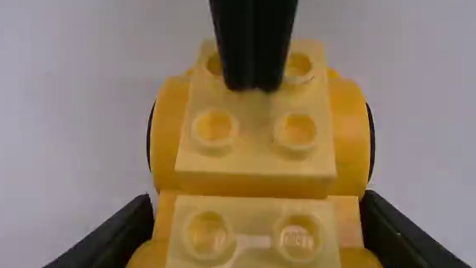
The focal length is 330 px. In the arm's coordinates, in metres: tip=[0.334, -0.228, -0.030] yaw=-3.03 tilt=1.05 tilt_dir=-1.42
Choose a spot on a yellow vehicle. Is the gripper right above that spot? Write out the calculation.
Yellow vehicle: pixel (255, 173)
Spot straight below the gripper: (255, 211)
Gap right in the image ~ 0.003 m
Gap up in the image ~ -0.002 m
Image right, in the arm's axes = (cos(yaw), sin(yaw)) = (cos(-3.03), sin(-3.03)) = (-0.994, -0.111)
Image up, in the arm's axes = (-sin(yaw), cos(yaw)) = (0.111, -0.994)
Move = gap right * image right + gap up * image up = 0.003 * (-0.994, -0.111) + (-0.002) * (0.111, -0.994) = (-0.003, 0.002) m
New position = tip + move = (0.334, -0.228) + (-0.003, 0.002) = (0.331, -0.226) m
Length of the move = sqrt((-0.003)**2 + 0.002**2) = 0.004 m
Lined up (within 0.02 m)? 0.004 < 0.02, so yes
